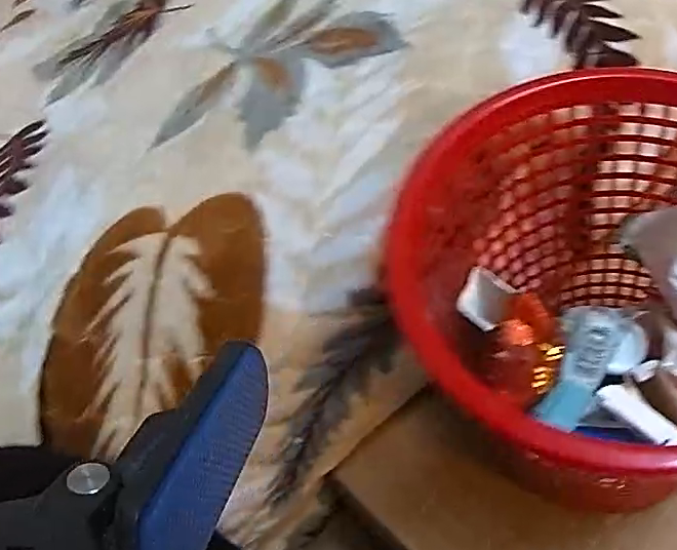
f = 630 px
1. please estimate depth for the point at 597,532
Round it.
32 centimetres
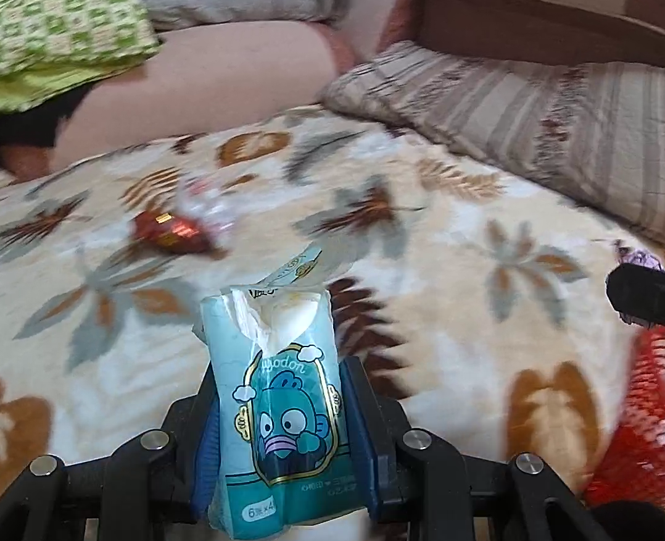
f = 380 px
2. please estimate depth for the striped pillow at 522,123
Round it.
55 centimetres
